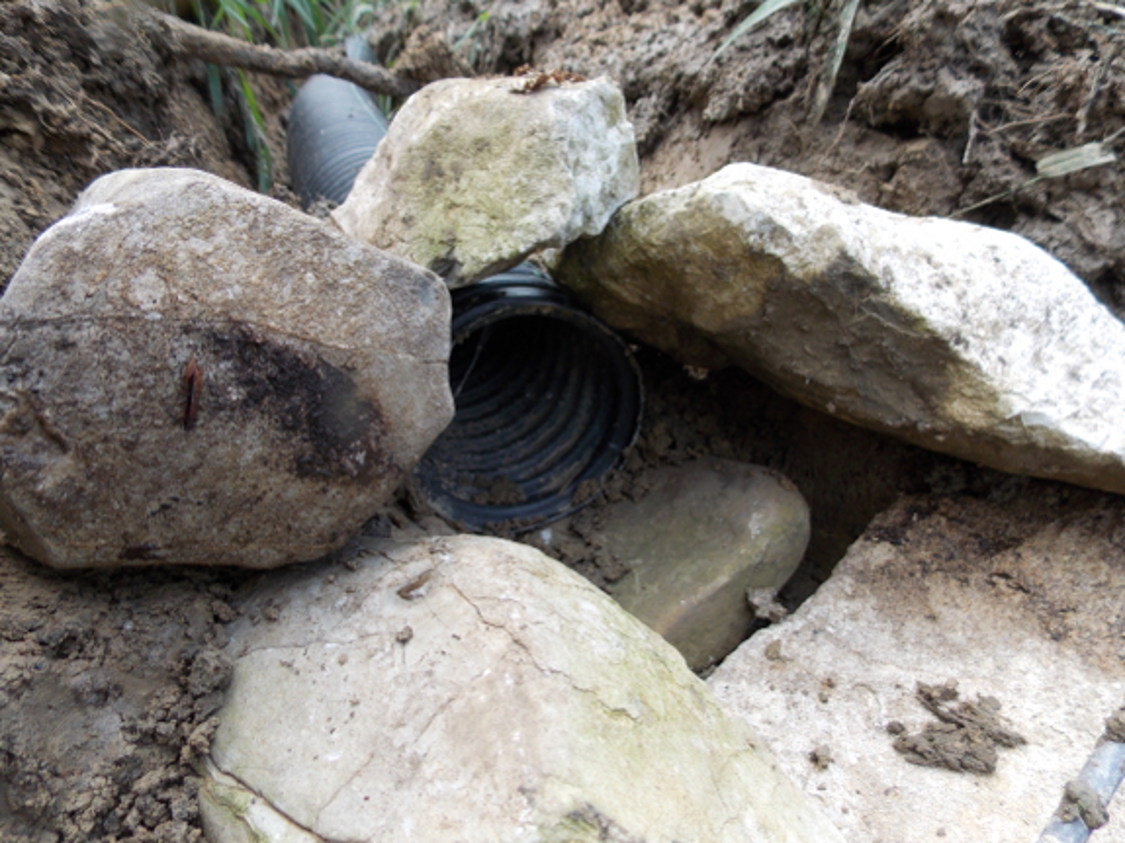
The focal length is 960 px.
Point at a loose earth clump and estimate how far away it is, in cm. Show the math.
Pixel: (955, 732)
Edges: (889, 728), (1026, 740)
Size in pixels = √((1026 - 889)² + (740 - 728)²) = 138 px
Physical size ≈ 6.1 cm
Distance from the camera = focal length · physical size / size in pixels = 960 · 6.1 / 138 = 42.4 cm
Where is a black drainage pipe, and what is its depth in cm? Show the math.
Pixel: (499, 356)
Edges: (312, 79), (589, 501)
Size in pixels = √((589 - 312)² + (501 - 79)²) = 505 px
Physical size ≈ 33.5 cm
Distance from the camera = focal length · physical size / size in pixels = 960 · 33.5 / 505 = 63.7 cm
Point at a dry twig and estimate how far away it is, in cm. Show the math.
Pixel: (272, 57)
Edges: (147, 20), (417, 88)
Size in pixels = √((417 - 147)² + (88 - 20)²) = 278 px
Physical size ≈ 20.5 cm
Distance from the camera = focal length · physical size / size in pixels = 960 · 20.5 / 278 = 70.8 cm
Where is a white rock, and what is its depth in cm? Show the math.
Pixel: (494, 173)
Edges: (333, 216), (630, 133)
Size in pixels = √((630 - 333)² + (216 - 133)²) = 308 px
Physical size ≈ 15.2 cm
Distance from the camera = focal length · physical size / size in pixels = 960 · 15.2 / 308 = 47.4 cm
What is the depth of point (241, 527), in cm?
38.8
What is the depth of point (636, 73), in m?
0.686
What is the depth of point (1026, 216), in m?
0.524
